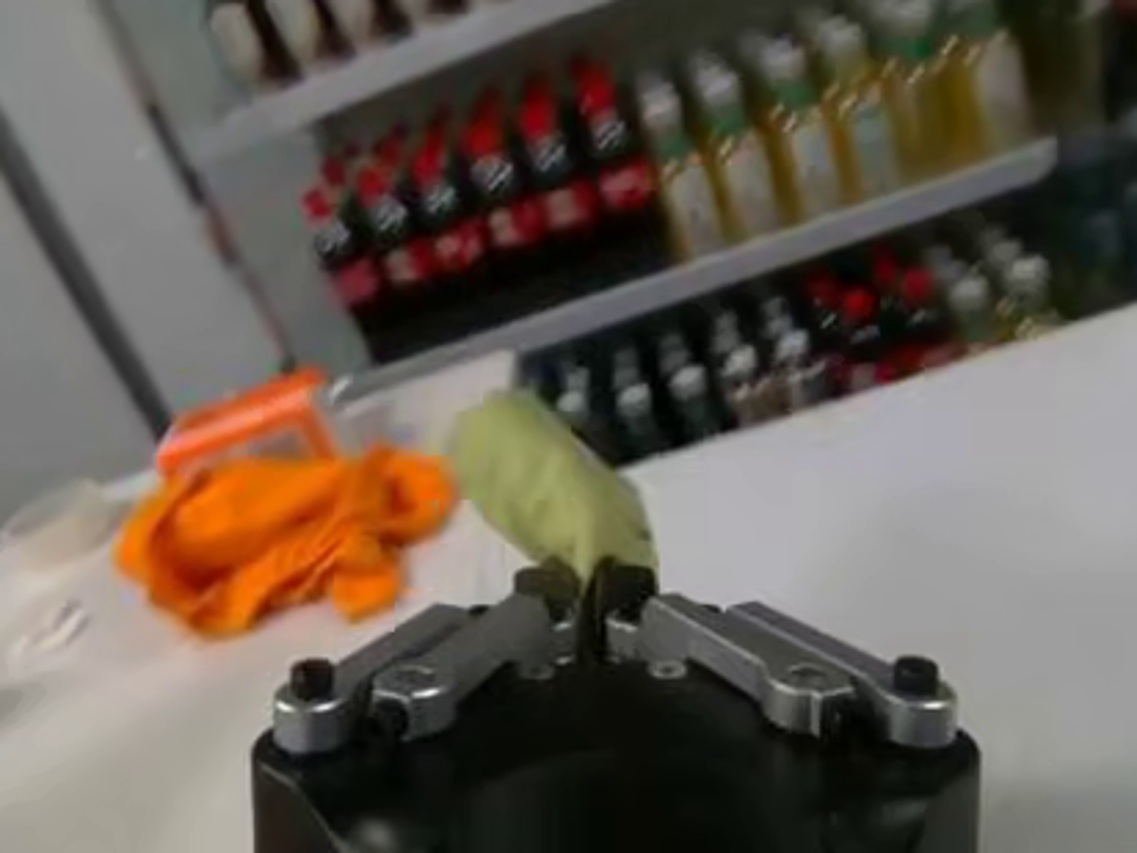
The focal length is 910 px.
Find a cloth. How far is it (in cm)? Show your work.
Pixel: (260, 534)
Edge pixels: (120, 563), (445, 517)
Span in pixels = √((445 - 120)² + (563 - 517)²) = 328 px
True span ≈ 23.9 cm
Depth = focal length × true span / span in pixels = 910 × 23.9 / 328 = 66.3 cm
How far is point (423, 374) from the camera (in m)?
1.156
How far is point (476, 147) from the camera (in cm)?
108.4
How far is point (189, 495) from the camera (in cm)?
69.8
